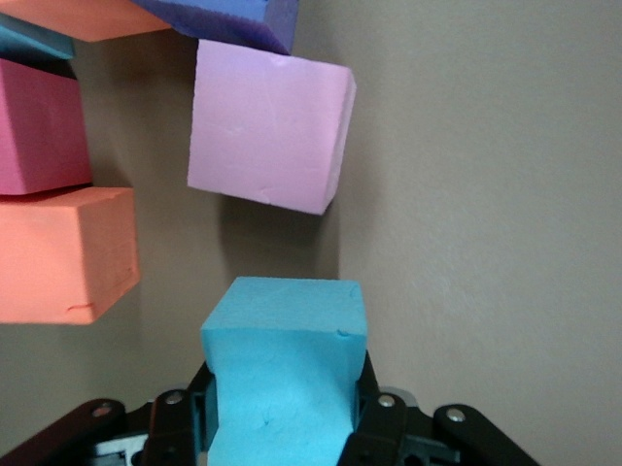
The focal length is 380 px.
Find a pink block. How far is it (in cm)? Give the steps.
Pixel: (270, 116)
Edge pixels: (251, 199), (279, 55)
Size in the image = sqrt((279 - 251)**2 + (199 - 55)**2) = 147 px
True size ~ 5.7 cm
Distance from the camera = focal length * true size / size in the image = 380 * 5.7 / 147 = 14.7 cm
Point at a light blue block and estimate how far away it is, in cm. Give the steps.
Pixel: (284, 339)
Edge pixels: (212, 371), (361, 371)
Size in the image = 361 - 212 = 149 px
True size ~ 5.2 cm
Distance from the camera = focal length * true size / size in the image = 380 * 5.2 / 149 = 13.3 cm
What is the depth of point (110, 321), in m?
0.25
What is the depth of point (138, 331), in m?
0.25
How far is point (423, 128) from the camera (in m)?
0.20
